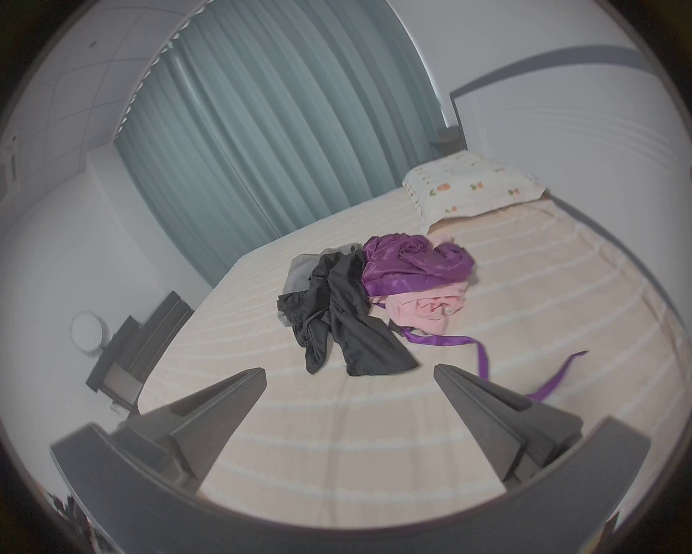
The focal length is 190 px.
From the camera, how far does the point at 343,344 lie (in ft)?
1.237

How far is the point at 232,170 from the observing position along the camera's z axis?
1377mm

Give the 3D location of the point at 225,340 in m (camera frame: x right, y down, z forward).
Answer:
(-0.459, 0.242, 0.620)

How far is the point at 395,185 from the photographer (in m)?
1.369

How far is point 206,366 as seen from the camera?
0.545 m

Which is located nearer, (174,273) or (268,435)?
(268,435)

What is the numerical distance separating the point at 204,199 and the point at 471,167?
224.2 cm

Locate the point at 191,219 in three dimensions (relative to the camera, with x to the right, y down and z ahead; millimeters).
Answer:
(-1798, -669, 1751)

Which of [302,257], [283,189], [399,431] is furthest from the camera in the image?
[283,189]

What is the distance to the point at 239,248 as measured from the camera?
6.320 feet

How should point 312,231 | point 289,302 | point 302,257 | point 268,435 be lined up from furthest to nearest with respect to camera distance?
point 312,231
point 302,257
point 289,302
point 268,435

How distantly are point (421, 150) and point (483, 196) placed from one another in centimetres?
103.1

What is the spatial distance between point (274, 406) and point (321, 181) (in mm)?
1485

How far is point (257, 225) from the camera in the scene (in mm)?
1715

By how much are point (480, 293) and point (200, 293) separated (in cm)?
309.6

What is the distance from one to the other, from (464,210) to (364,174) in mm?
1033

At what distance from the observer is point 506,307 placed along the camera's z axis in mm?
273

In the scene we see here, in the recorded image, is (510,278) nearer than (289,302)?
Yes

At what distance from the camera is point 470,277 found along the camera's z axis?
1.171 ft

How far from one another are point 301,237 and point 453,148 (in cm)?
114.0

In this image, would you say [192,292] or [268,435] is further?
[192,292]

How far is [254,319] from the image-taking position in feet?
2.100

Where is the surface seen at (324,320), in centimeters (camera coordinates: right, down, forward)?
(-5.0, 10.4, 43.9)
